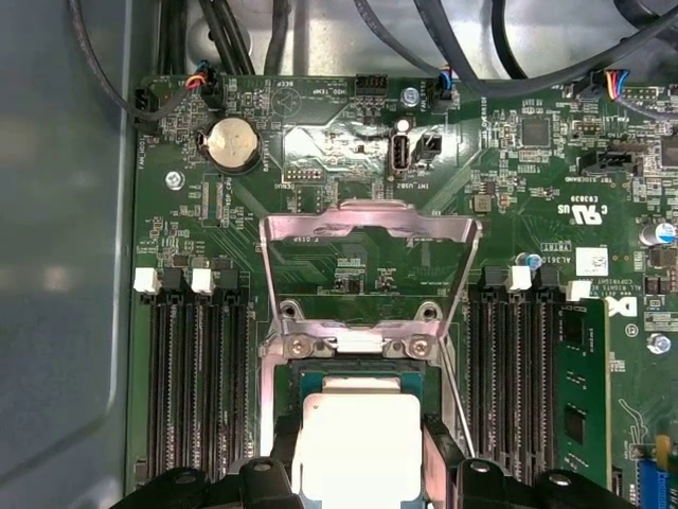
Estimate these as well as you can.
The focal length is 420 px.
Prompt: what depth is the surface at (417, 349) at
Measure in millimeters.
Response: 160 millimeters

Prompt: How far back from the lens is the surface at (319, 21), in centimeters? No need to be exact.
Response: 19 centimeters

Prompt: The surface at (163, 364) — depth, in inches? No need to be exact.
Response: 6 inches

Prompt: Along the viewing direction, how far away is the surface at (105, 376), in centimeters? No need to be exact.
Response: 15 centimeters

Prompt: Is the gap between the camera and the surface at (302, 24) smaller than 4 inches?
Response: no

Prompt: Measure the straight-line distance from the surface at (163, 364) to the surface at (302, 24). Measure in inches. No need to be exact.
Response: 6 inches

